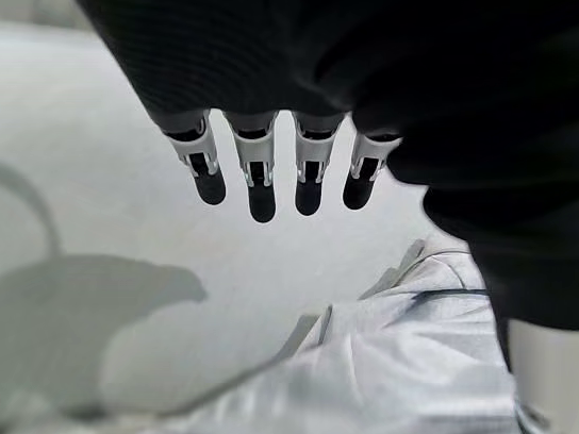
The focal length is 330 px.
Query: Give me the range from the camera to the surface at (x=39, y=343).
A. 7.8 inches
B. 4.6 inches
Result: A.
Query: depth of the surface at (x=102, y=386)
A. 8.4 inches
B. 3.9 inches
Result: A.
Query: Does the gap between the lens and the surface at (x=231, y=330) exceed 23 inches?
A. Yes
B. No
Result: B.
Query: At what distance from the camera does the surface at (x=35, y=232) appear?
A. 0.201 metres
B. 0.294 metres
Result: A.
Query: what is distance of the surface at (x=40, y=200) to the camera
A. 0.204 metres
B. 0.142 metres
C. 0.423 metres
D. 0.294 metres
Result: A.
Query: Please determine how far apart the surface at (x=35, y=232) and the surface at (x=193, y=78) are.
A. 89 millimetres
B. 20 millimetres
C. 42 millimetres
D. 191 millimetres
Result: D.
